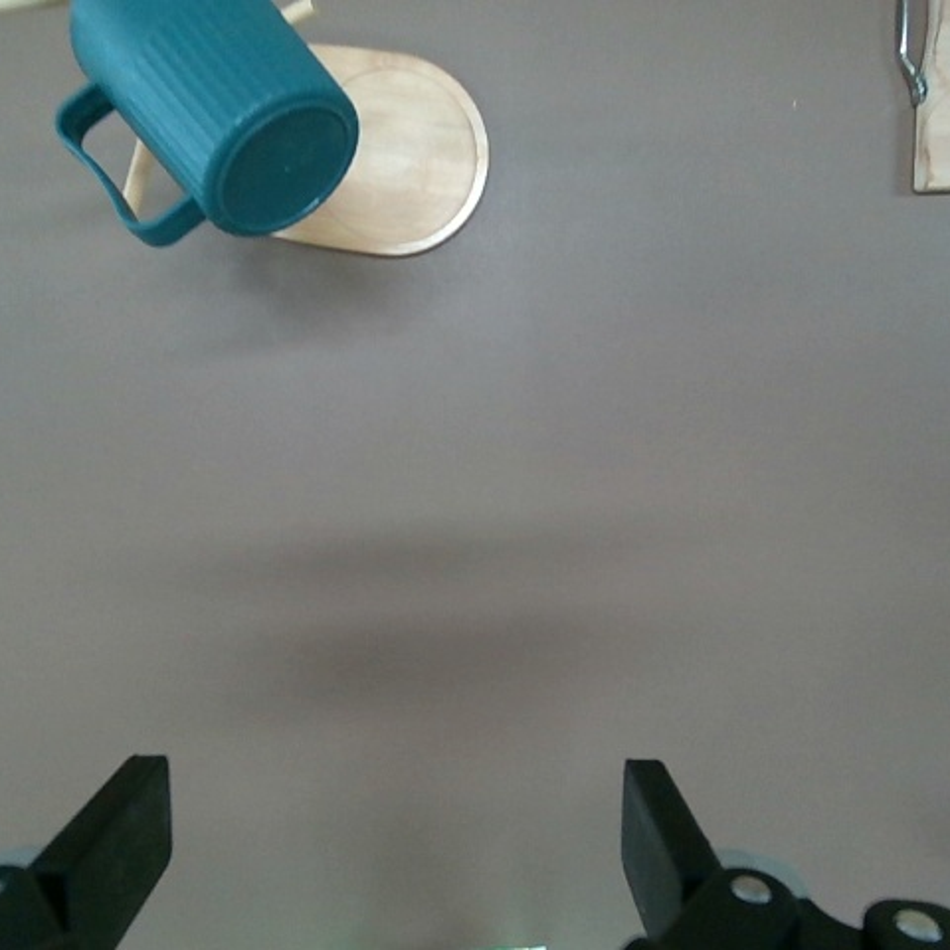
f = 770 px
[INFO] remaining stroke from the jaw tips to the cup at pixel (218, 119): 0.14 meters
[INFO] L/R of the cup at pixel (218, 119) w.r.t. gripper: left
